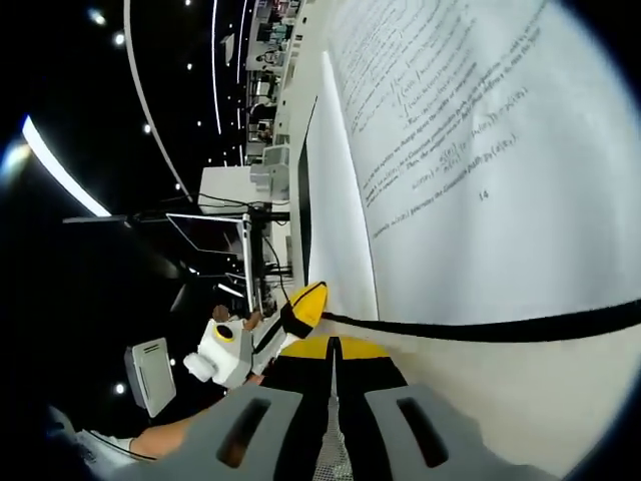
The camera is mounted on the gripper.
Can you measure the printed page seen at [481, 150] to pixel [414, 281]?
Options: 1 inch | 2 inches | 4 inches
2 inches
Estimate the distance that separates pixel [436, 313] and pixel [248, 230].
Options: 21 inches | 46 inches
21 inches
Would pixel [436, 313] be more than 4 inches from the camera in this shot?
Options: Yes | No
No
Looking at this photo, what's the depth of pixel [248, 230]?
Options: 21 inches | 13 inches
21 inches
